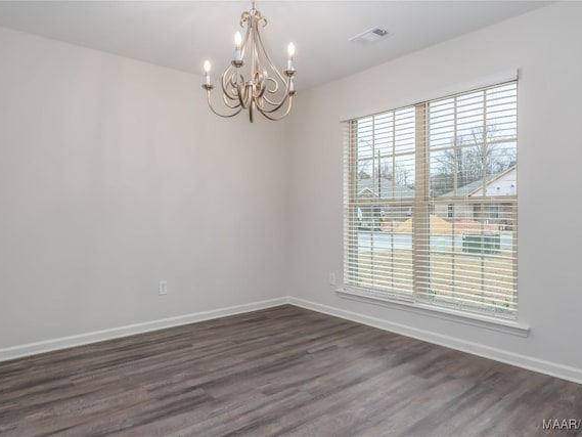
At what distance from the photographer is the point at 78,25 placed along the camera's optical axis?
2.92 m

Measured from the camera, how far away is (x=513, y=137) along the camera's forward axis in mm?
2922

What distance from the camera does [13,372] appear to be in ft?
8.92

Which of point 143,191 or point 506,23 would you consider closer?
point 506,23

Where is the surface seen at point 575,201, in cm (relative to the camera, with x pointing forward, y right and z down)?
(263, 189, -11)

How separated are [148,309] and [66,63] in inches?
90.1

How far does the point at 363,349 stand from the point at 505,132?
2.01 meters

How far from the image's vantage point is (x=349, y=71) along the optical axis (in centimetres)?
396

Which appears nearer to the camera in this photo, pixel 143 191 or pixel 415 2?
pixel 415 2

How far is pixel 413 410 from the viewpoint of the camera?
222cm

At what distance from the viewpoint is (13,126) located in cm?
299

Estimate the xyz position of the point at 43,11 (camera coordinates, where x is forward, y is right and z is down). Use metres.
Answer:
(2.72, -1.76, -1.47)

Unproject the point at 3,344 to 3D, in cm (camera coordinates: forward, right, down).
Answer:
(293, -221, 97)

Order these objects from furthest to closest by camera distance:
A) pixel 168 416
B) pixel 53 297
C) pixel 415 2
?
pixel 53 297 → pixel 415 2 → pixel 168 416

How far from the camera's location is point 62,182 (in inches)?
126

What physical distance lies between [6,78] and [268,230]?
284cm

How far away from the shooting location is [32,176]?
307 centimetres

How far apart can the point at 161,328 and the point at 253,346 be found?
1055mm

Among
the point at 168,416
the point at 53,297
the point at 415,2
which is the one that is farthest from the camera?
the point at 53,297

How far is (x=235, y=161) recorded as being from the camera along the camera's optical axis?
171 inches

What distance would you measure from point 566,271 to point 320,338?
193 centimetres

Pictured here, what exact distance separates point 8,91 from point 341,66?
2867mm
